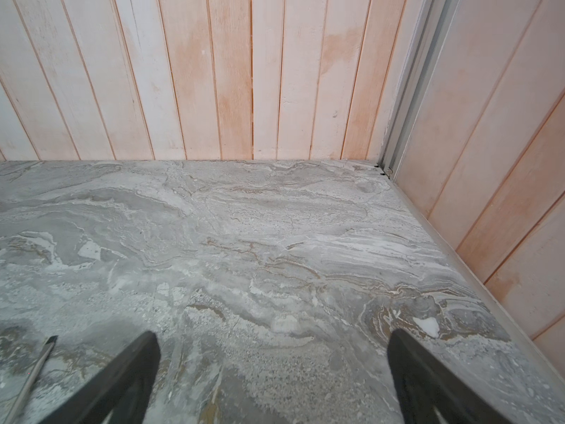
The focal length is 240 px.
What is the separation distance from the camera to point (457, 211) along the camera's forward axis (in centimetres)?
35.6

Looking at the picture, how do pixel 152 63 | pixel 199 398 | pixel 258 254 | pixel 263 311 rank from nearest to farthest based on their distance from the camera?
pixel 199 398 < pixel 263 311 < pixel 258 254 < pixel 152 63

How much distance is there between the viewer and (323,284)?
0.818 ft

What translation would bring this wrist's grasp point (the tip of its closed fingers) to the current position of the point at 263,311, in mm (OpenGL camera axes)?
(-13, -38, -128)

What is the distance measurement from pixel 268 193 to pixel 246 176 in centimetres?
6.2

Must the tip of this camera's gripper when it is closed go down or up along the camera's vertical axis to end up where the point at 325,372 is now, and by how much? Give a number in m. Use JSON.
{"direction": "down", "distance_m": 0.068}

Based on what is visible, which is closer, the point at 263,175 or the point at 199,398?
the point at 199,398

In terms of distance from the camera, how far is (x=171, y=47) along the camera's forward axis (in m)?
0.374

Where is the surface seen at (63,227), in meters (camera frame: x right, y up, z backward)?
(-0.278, -0.019, -0.287)

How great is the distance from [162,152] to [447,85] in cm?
50.6

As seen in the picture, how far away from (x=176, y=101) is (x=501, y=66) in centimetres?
47.2

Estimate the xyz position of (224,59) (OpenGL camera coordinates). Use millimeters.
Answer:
(-98, 240, -391)

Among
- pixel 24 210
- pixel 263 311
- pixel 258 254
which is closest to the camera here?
pixel 263 311

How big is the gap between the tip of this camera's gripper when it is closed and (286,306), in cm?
13.7

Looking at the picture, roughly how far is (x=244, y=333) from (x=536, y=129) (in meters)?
0.356

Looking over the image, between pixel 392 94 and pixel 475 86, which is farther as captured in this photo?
pixel 392 94

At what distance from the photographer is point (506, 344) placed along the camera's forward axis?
0.215 m

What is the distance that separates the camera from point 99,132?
1.418 feet

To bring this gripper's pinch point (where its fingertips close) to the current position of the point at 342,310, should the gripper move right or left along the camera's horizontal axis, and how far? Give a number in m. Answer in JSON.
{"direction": "right", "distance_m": 0.061}

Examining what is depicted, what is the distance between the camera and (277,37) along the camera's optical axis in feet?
1.249

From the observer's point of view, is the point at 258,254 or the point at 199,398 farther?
the point at 258,254

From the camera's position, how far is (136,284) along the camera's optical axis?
235mm

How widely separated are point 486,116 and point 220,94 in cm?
39.7

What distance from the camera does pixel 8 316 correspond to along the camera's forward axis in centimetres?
20.1

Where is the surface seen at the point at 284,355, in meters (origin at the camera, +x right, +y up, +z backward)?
(0.001, -0.110, -0.195)

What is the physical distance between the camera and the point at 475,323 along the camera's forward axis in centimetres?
22.7

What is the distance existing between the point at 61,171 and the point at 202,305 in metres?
0.372
